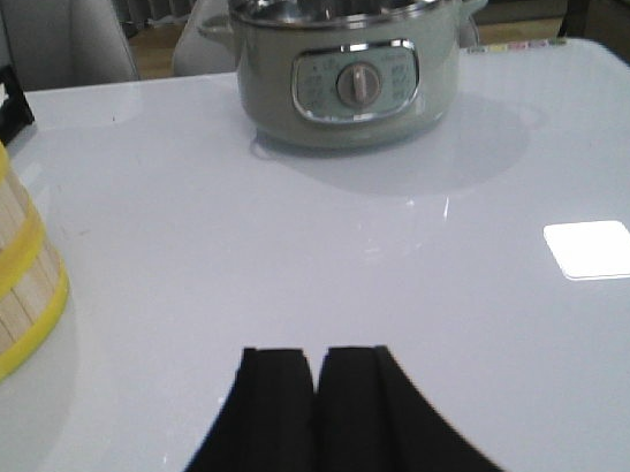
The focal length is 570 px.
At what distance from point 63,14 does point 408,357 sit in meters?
0.835

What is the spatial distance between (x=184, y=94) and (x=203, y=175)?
0.238m

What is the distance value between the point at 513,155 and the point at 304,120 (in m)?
0.208

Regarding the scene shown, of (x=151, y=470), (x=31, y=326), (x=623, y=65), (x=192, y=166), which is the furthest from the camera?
(x=623, y=65)

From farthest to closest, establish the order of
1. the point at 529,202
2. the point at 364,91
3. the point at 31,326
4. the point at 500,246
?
the point at 364,91 → the point at 529,202 → the point at 500,246 → the point at 31,326

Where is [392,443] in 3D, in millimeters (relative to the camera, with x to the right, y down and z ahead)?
(12, 33, 90)

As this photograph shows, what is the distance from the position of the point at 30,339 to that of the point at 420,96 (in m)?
0.401

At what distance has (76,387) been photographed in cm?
37.6

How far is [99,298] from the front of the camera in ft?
1.462

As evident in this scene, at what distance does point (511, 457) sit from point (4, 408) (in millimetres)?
312

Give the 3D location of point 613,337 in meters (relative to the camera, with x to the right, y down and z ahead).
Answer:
(0.189, 0.065, 0.364)

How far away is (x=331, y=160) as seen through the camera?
1.939 ft

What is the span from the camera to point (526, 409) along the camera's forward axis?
12.89 inches

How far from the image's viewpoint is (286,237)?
48.4cm

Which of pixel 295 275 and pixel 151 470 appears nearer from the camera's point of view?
pixel 151 470

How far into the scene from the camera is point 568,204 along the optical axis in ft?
1.598

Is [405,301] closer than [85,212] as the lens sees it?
Yes

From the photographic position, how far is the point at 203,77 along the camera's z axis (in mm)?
828

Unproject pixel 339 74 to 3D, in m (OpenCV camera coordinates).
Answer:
(0.022, -0.148, 0.521)

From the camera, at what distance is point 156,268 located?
469mm

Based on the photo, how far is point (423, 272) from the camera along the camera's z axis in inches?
16.83

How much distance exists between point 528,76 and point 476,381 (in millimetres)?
498
